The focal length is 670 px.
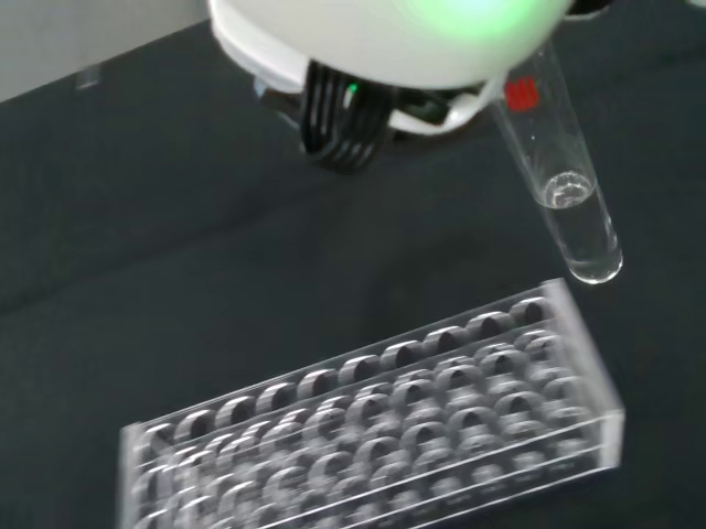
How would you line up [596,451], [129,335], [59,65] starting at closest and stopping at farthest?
[596,451] < [129,335] < [59,65]

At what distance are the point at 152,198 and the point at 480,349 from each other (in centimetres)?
34.6

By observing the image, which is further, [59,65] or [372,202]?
[59,65]

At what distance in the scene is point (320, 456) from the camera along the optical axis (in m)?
0.406

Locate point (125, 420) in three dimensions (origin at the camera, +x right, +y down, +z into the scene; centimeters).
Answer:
(-16.2, 10.9, 47.6)

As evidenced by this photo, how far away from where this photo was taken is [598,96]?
1.728ft

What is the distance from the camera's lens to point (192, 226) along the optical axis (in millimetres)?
573

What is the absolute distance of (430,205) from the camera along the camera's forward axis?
0.511 metres

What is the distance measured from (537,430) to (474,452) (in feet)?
0.123

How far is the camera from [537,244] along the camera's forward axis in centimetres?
46.4

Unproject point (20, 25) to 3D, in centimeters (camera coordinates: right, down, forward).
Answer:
(-38.9, -27.9, 78.8)

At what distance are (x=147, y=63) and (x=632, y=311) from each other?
0.576 meters

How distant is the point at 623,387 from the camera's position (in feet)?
1.282

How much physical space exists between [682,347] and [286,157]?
349 millimetres

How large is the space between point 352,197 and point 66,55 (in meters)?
0.460

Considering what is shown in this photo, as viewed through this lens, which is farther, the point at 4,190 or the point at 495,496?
the point at 4,190

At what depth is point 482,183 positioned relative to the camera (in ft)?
1.671

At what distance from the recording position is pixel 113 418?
480 mm

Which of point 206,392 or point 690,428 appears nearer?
point 690,428

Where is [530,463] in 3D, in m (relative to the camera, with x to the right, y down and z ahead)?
(0.096, 0.110, 0.375)

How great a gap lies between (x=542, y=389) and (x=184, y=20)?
604 millimetres

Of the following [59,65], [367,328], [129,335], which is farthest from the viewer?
[59,65]

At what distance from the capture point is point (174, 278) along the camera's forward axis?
1.781ft
